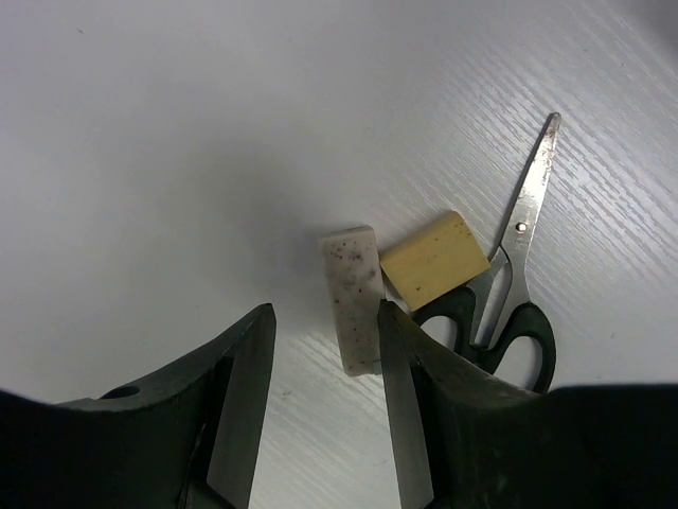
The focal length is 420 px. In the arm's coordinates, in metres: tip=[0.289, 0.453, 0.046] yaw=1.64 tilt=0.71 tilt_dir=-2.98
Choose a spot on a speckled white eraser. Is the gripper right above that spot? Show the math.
Speckled white eraser: at (353, 299)
Spot straight below the gripper: (328, 307)
Error right in the image ≈ 0.009 m
Error up in the image ≈ 0.003 m
Image right, in the arm's axes = (cos(yaw), sin(yaw)) = (cos(1.64), sin(1.64)) = (-0.069, 0.998)
Image up, in the arm's axes = (-sin(yaw), cos(yaw)) = (-0.998, -0.069)
Move = error right × image right + error up × image up = 0.009 × (-0.069, 0.998) + 0.003 × (-0.998, -0.069) = (-0.004, 0.009) m
New position = tip + move = (0.289, 0.453) + (-0.004, 0.009) = (0.285, 0.462) m
Length of the move = √((-0.004)² + 0.009²) = 0.010 m
Lined up (within 0.02 m)? 0.010 < 0.02, so yes
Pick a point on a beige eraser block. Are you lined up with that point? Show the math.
Beige eraser block: at (433, 259)
Spot straight below the gripper: (328, 307)
Error right in the image ≈ 0.037 m
Error up in the image ≈ 0.019 m
Image right, in the arm's axes = (cos(yaw), sin(yaw)) = (cos(1.64), sin(1.64)) = (-0.069, 0.998)
Image up, in the arm's axes = (-sin(yaw), cos(yaw)) = (-0.998, -0.069)
Move = error right × image right + error up × image up = 0.037 × (-0.069, 0.998) + 0.019 × (-0.998, -0.069) = (-0.022, 0.036) m
New position = tip + move = (0.289, 0.453) + (-0.022, 0.036) = (0.267, 0.489) m
Length of the move = √((-0.022)² + 0.036²) = 0.042 m
Lined up (within 0.02 m)? 0.042 ≥ 0.02, so no
